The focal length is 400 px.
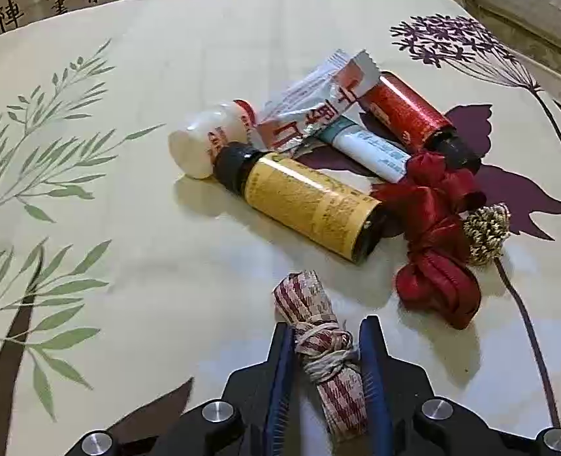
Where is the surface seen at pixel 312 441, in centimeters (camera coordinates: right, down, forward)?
(0.8, 6.4, 10.8)

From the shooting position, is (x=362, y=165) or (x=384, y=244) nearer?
(x=384, y=244)

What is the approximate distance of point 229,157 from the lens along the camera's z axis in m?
0.160

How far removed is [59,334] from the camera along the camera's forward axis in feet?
0.426

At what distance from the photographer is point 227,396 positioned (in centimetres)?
8.9

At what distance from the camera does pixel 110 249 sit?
154mm

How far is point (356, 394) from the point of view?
0.103 meters

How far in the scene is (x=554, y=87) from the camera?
1182 millimetres

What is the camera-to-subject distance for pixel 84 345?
0.128 m

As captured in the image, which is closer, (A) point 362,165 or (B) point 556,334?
(B) point 556,334

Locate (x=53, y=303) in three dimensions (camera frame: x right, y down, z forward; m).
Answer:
(-0.090, 0.029, 0.138)

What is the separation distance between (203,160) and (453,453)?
5.45 inches

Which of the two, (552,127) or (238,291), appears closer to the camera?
(238,291)

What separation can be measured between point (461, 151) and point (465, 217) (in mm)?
38

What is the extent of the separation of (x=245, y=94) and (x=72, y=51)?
0.180 meters

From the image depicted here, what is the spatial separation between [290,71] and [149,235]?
138 mm

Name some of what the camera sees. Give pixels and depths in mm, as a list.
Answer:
- floral tablecloth [60,294]: 140 mm
- small tube [373,150]: 172 mm
- white bottle [207,137]: 159 mm
- red ribbon [435,248]: 127 mm
- red bottle [406,111]: 178 mm
- snack wrapper [315,104]: 176 mm

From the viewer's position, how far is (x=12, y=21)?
2.137 ft
